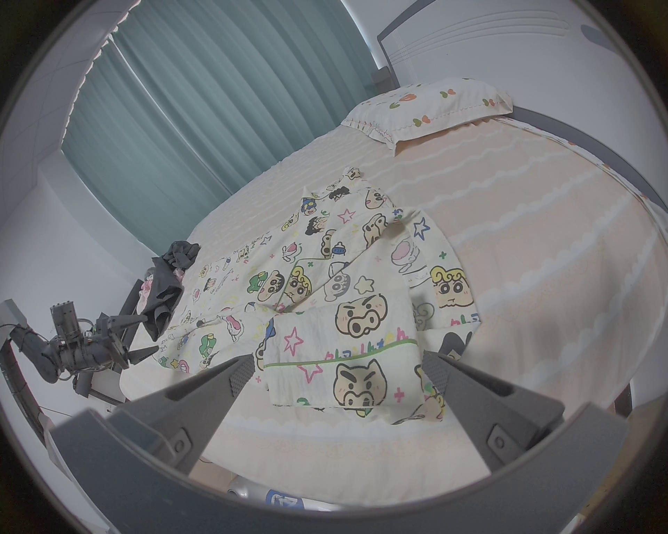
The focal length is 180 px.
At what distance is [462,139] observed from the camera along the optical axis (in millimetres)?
295

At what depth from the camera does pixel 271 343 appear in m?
0.18

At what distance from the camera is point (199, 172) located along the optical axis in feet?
4.38

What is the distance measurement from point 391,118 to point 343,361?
51.5 cm

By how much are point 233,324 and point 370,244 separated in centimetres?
24.0

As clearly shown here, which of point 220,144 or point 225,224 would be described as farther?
point 220,144

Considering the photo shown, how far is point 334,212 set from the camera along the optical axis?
0.924ft

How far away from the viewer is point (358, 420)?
0.12 metres

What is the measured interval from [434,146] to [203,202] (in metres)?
2.02

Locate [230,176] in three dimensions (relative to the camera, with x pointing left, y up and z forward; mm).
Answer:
(953, 844, 1425)

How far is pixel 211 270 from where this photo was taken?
466 millimetres

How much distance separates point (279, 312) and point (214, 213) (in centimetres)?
136.8

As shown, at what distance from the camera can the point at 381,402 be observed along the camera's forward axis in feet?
0.36

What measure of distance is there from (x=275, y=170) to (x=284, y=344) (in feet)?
3.51

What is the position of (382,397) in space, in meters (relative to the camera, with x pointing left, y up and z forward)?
(-0.036, -0.095, 0.112)

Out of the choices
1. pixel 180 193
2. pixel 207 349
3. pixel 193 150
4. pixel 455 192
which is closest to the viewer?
pixel 455 192

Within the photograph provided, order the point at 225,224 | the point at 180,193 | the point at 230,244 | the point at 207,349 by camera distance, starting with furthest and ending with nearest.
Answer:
1. the point at 180,193
2. the point at 225,224
3. the point at 230,244
4. the point at 207,349

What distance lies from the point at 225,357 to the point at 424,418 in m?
0.23

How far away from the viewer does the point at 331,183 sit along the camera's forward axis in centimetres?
42.3

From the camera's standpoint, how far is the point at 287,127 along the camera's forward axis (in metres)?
1.21

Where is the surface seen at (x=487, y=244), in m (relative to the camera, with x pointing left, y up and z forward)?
(-0.165, 0.024, 0.155)

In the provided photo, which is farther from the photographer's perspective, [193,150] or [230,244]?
[193,150]

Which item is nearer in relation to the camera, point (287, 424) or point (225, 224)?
point (287, 424)
